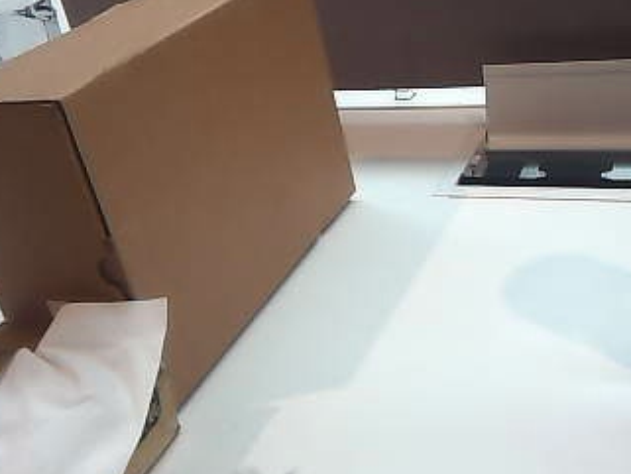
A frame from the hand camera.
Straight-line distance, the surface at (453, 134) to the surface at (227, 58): 0.279 m.
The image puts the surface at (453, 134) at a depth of 0.710 m.
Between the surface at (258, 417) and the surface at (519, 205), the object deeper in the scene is the surface at (519, 205).
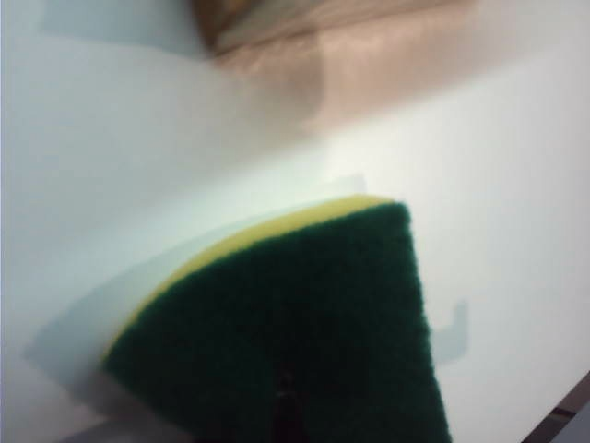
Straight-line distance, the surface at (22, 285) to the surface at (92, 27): 0.053 m.
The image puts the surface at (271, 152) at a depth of 0.105 m.
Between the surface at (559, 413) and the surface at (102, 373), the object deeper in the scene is the surface at (559, 413).
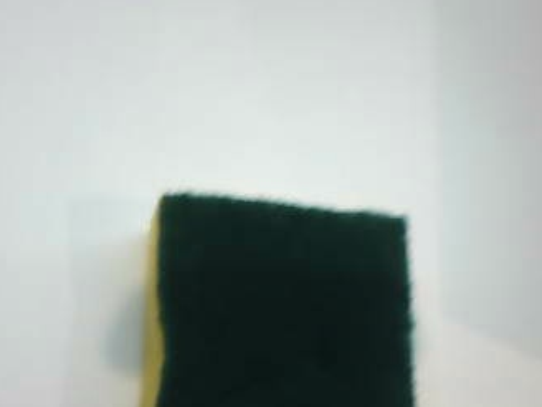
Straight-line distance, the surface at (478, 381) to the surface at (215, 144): 0.112 m.
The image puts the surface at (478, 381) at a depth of 0.231 m.
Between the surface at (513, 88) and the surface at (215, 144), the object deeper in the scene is the surface at (513, 88).
